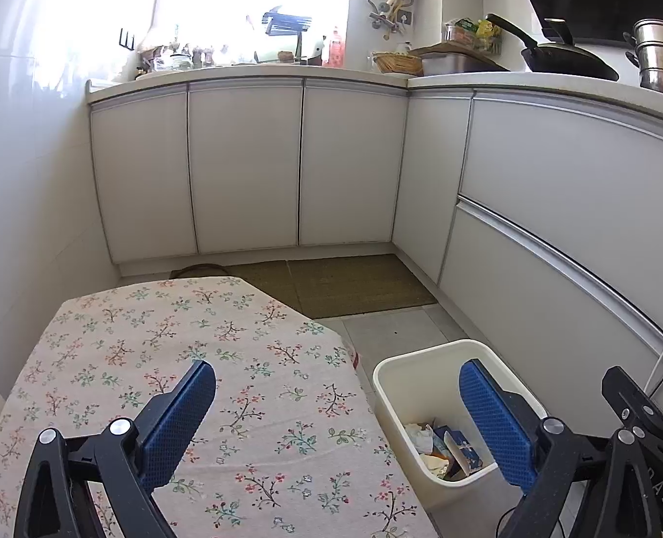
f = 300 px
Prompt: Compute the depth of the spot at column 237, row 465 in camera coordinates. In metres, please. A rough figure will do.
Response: 0.27 metres, roughly.

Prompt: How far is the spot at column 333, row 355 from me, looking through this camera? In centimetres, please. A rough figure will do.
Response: Depth: 45 centimetres.

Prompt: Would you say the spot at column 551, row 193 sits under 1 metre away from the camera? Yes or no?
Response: Yes.

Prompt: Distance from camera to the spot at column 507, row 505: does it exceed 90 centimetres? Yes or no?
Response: No.

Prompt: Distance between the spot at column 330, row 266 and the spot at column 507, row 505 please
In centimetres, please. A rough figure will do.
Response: Around 104 centimetres.

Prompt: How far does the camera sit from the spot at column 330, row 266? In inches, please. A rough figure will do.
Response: Around 49 inches.

